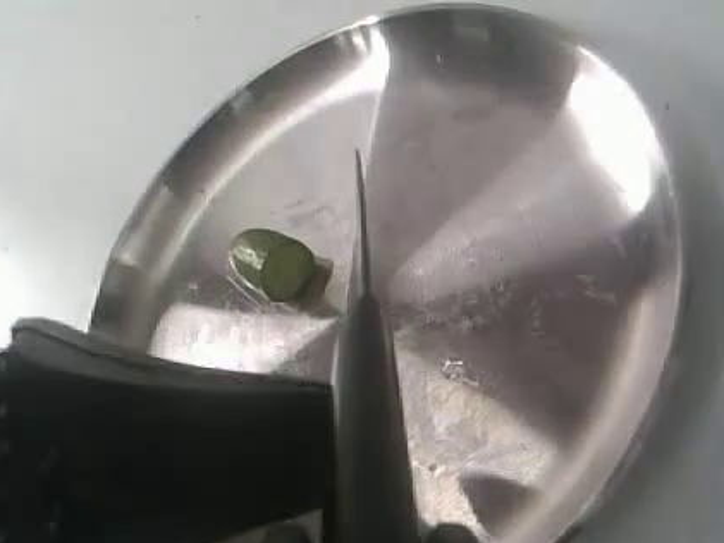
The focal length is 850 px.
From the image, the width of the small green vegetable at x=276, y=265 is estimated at 2.5 centimeters.
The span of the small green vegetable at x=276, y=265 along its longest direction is 3.5 centimeters.
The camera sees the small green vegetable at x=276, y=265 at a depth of 33.9 centimeters.
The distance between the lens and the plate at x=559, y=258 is 29.4 centimeters.
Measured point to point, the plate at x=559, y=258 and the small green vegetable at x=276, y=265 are 11.2 centimeters apart.
